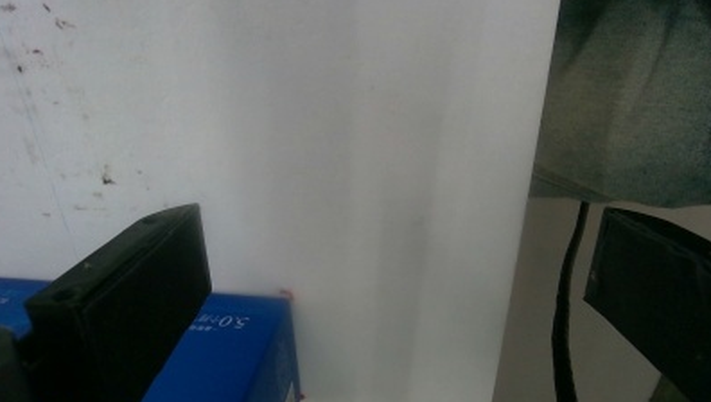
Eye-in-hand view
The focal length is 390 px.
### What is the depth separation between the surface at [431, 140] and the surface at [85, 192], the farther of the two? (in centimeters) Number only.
3.8

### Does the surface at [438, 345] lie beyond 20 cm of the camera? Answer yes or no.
yes

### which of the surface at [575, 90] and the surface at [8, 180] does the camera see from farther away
surface at [575, 90]

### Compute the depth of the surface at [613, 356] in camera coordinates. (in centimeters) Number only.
104.0

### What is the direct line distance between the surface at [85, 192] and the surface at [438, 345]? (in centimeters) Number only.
25.7

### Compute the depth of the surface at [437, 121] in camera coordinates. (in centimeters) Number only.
21.1

